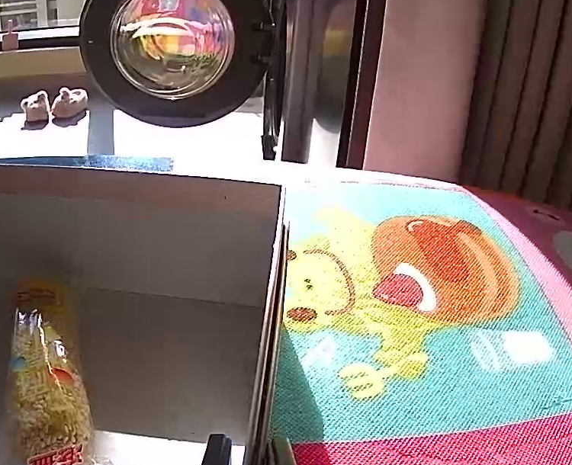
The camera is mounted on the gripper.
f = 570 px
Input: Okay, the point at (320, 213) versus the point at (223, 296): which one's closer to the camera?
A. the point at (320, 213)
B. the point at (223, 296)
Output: B
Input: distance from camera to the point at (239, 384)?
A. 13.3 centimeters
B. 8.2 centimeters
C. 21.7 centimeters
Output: C
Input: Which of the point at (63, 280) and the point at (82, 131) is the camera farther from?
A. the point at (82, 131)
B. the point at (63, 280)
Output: A
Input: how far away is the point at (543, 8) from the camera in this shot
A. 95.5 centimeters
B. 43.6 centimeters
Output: B
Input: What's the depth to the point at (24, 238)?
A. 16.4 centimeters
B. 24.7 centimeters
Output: B
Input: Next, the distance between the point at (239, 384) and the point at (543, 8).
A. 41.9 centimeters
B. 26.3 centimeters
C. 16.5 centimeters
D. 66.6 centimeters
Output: A
